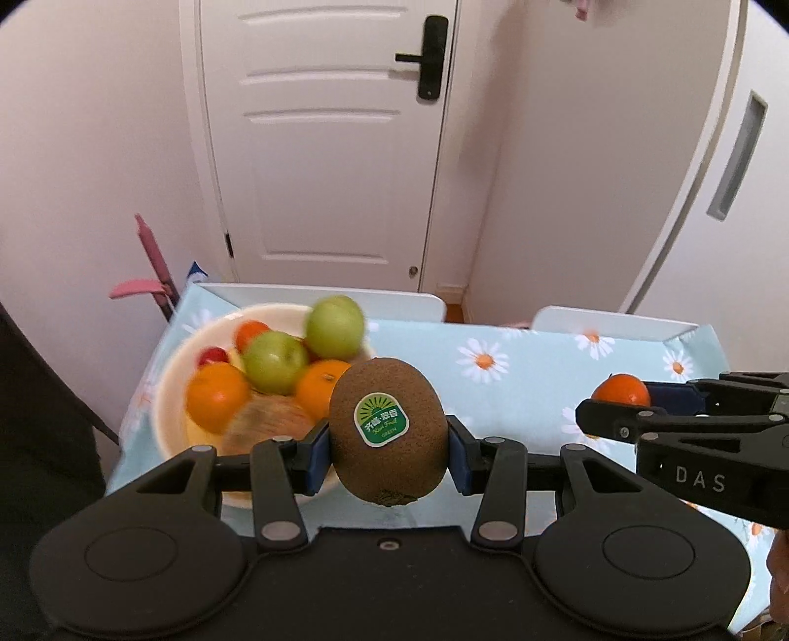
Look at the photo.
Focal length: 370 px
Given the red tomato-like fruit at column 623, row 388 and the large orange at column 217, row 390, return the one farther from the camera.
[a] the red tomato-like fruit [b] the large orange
[b] the large orange
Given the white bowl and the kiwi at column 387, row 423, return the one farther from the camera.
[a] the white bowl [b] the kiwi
[a] the white bowl
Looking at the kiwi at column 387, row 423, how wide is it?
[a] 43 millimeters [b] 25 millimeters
[a] 43 millimeters
